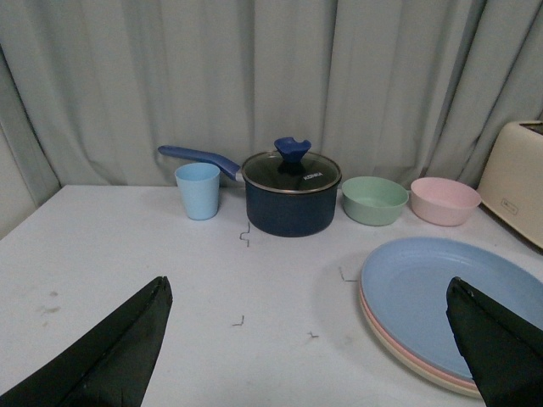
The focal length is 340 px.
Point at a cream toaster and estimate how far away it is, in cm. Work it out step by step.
Position in the image: (510, 190)
Opposite edges: (510, 123), (510, 225)
Span in the image = 225 - 123 = 102 px
True span ≈ 18.3 cm
Depth = focal length * true span / span in the image = 340 * 18.3 / 102 = 61.0 cm
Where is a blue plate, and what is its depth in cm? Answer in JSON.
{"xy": [408, 273], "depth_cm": 47.5}
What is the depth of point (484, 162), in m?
0.661
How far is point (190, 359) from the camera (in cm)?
36.6
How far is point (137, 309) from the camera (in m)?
0.082
